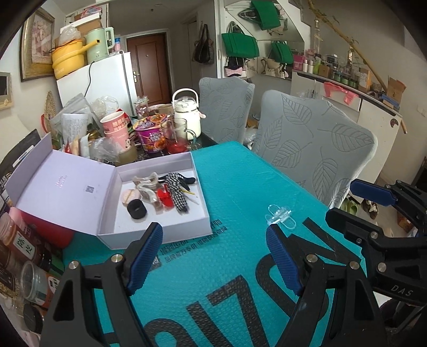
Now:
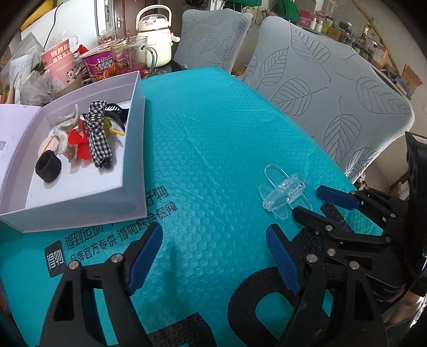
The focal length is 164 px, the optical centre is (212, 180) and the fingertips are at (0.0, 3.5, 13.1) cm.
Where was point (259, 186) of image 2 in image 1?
[265, 215]
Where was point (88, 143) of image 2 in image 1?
[171, 197]
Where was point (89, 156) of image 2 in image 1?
[171, 204]
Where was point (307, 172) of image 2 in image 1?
[294, 204]
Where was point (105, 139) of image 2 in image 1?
[183, 196]
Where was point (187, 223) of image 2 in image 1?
[232, 234]
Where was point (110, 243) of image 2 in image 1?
[193, 247]
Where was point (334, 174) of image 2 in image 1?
[312, 203]
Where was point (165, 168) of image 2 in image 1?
[218, 211]
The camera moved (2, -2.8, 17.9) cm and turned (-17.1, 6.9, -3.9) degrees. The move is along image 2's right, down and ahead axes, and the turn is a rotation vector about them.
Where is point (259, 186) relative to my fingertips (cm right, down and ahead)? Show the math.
Same point in image 1: (265, 215)
Lens distortion: too large to triangulate
Estimated depth: about 17.5 cm
Right of the camera = (x - centre x) * depth / focal length = (259 - 212) * 17.5 / 164 = 5.0 cm
Down from the camera = (y - centre y) * depth / focal length = (186 - 180) * 17.5 / 164 = 0.6 cm
From the fingertips = (right, down, depth) - fingertips = (5.0, 0.6, 17.5) - (0.0, 3.5, 13.1) = (5.0, -2.9, 4.4) cm
If I closed now, would that point be between the fingertips? no
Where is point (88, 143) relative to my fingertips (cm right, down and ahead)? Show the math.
Same point in image 1: (171, 197)
Lens distortion: too large to triangulate
Estimated depth: about 15.9 cm
Right of the camera: about -15.6 cm
Down from the camera: about -4.7 cm
From the fingertips = (right, down, depth) - fingertips = (-15.6, -4.7, 15.9) - (0.0, 3.5, 13.1) = (-15.6, -8.2, 2.8) cm
If I closed now, would that point be between the fingertips? no
